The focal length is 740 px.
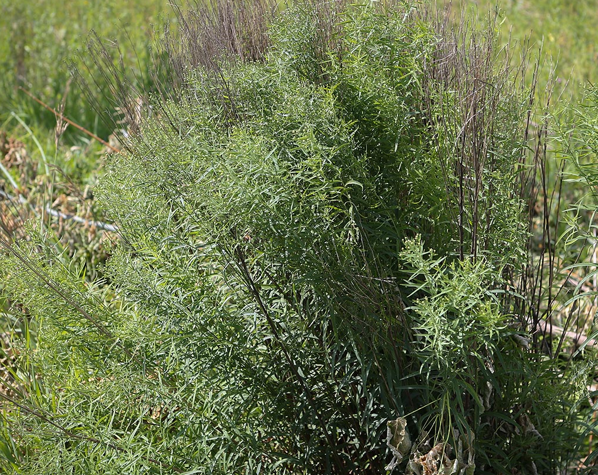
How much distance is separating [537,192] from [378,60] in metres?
0.79

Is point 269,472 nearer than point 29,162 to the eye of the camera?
Yes

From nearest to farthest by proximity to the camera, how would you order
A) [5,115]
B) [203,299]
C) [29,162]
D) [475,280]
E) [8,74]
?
[475,280], [203,299], [29,162], [5,115], [8,74]

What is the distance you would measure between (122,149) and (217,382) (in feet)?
3.31

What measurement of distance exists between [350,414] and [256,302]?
379 millimetres

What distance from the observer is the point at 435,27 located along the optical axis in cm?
204

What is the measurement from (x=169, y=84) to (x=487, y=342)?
1.32 m

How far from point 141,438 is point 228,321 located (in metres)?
0.51

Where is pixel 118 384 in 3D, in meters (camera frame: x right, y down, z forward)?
(-0.44, 0.36, 1.80)

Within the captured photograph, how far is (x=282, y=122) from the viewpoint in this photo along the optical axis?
1731 mm

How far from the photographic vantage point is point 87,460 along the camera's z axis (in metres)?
1.81

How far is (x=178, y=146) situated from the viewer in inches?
74.2

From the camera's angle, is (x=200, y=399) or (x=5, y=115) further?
(x=5, y=115)

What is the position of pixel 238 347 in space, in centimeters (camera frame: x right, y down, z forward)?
(-14, 26, 174)

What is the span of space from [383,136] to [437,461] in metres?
0.79

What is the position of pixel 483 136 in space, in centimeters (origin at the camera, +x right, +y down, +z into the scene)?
(45, -24, 177)

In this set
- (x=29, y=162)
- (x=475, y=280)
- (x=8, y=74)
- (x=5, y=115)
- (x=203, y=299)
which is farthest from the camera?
(x=8, y=74)

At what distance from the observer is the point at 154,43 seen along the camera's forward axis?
2.49 meters

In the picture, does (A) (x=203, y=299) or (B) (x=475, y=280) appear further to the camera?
(A) (x=203, y=299)

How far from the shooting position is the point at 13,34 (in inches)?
264

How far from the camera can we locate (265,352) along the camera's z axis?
1816mm

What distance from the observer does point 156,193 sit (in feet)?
6.11

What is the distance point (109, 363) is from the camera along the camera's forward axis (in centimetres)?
191
